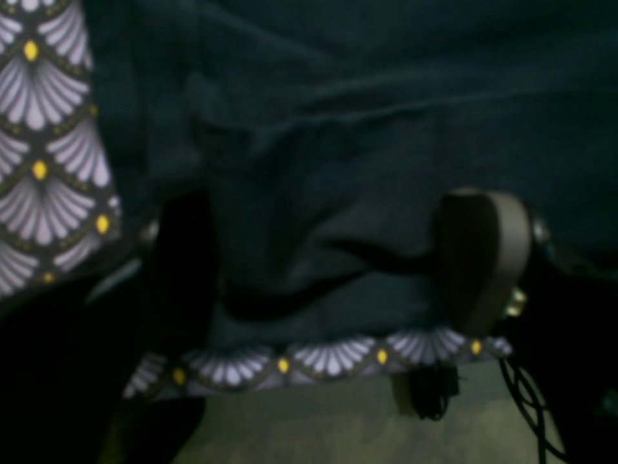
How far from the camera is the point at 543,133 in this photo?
0.12 meters

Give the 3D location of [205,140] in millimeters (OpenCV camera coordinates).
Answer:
(-32, -29, 112)

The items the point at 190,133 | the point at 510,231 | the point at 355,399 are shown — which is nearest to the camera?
the point at 510,231

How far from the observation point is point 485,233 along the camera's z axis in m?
0.07

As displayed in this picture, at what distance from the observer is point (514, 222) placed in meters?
0.07

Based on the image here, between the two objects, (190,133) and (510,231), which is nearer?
(510,231)

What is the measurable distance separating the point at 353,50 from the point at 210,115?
0.05 meters

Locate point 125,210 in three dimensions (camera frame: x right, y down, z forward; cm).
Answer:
(-6.2, -0.7, 12.2)

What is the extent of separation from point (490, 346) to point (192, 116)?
0.450ft

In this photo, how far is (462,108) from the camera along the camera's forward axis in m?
0.12

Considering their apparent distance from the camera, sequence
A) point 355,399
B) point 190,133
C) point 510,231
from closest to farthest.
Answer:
point 510,231 < point 190,133 < point 355,399

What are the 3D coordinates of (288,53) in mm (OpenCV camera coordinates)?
(-7, -57, 114)

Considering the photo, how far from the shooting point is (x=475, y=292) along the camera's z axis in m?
0.08

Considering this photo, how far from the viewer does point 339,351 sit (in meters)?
0.14

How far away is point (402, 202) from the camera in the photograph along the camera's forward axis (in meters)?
0.11

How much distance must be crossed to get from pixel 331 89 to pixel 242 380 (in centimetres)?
11.3

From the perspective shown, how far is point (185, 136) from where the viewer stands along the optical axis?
112 millimetres

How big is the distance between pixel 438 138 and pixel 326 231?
0.05 metres

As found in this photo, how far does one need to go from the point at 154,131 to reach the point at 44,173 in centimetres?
5.0

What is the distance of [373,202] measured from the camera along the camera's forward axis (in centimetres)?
11.4

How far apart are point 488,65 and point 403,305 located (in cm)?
9.0
